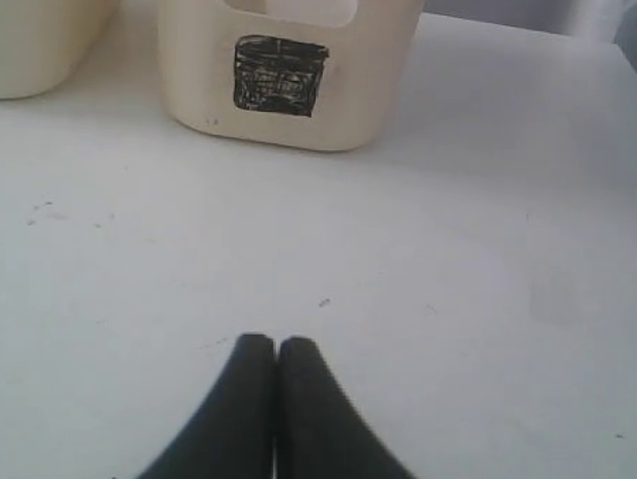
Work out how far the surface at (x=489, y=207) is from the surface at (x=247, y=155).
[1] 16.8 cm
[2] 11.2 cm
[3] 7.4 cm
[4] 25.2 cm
[1]
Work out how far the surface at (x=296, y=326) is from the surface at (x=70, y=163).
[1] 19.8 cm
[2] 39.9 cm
[1]
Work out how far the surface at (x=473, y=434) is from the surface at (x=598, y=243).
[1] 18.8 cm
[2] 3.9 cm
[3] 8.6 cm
[1]
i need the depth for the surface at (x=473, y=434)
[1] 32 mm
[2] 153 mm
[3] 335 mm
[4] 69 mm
[3]
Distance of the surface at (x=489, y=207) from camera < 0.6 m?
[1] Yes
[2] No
[1]
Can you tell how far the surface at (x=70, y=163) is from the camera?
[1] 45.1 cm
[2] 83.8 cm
[1]
